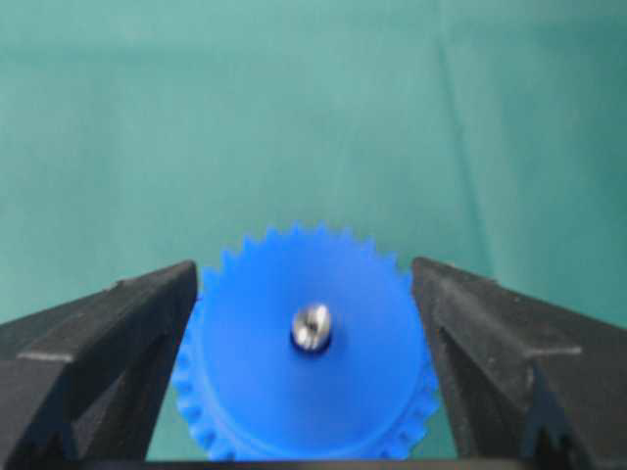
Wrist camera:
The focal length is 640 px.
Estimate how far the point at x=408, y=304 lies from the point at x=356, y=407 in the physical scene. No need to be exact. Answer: 0.03 metres.
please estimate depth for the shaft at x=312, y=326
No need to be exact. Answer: 0.18 metres.
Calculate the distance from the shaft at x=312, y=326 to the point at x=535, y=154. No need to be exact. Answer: 0.13 metres.
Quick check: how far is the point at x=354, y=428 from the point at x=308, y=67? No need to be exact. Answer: 0.15 metres.
